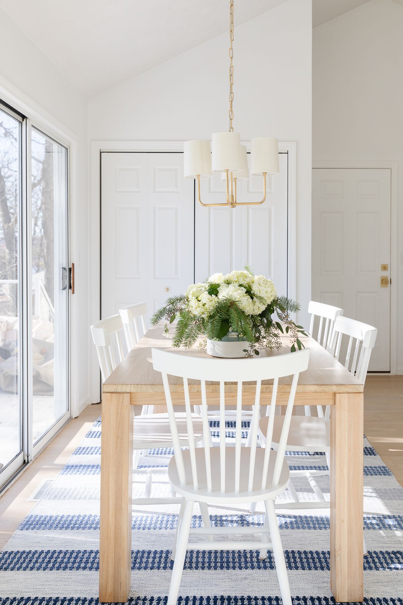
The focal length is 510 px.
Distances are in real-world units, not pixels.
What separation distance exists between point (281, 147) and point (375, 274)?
1938mm

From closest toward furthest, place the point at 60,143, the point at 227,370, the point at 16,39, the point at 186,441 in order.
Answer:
the point at 227,370, the point at 186,441, the point at 16,39, the point at 60,143

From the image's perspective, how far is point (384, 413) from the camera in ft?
12.8

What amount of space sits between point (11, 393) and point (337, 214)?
373 cm

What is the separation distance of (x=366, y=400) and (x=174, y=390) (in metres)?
3.06

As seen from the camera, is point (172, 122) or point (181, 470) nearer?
point (181, 470)

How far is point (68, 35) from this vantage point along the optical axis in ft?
9.94

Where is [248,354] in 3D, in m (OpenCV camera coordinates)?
(0.18, 0.20, 1.93)

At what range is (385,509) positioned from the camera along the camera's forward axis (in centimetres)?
239

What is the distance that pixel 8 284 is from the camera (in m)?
2.67

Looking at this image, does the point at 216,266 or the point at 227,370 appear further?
the point at 216,266

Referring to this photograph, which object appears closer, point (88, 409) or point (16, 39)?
point (16, 39)

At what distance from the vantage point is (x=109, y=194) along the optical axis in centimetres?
414

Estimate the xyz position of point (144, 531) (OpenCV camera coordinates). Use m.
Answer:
(-0.25, 0.99, 2.19)

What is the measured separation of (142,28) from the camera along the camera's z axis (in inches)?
133

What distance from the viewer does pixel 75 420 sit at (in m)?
3.76

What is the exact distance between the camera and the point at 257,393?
151cm

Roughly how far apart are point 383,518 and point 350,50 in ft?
14.8

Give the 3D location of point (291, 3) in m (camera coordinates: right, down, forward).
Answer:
(0.71, -2.36, 4.01)

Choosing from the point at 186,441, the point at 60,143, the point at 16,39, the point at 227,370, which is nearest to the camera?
the point at 227,370

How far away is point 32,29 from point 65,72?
71 cm

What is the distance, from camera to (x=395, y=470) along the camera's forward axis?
283cm

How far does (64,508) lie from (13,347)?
0.89 m
